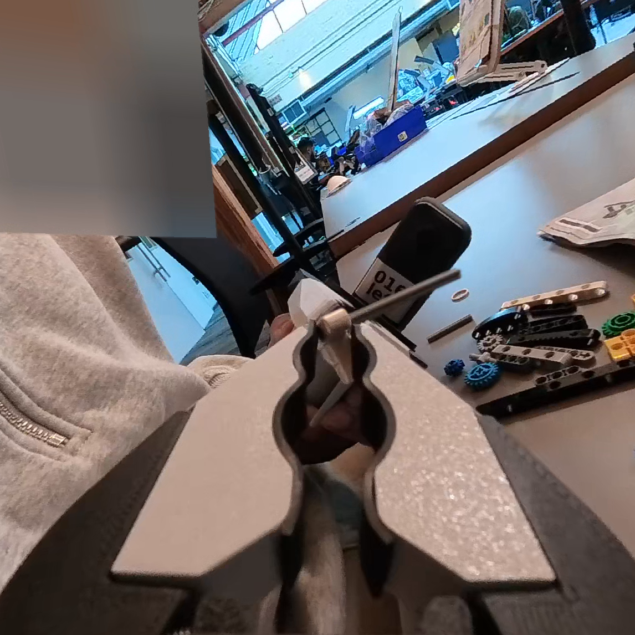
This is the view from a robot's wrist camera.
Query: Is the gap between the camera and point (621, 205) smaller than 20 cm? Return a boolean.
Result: False
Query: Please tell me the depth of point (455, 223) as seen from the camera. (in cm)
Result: About 28.5 cm
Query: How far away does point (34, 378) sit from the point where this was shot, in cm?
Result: About 20.7 cm
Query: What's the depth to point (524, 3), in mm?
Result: About 4630 mm
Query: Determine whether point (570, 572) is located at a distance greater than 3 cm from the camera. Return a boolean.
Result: True
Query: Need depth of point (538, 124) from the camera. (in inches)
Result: About 32.0 in
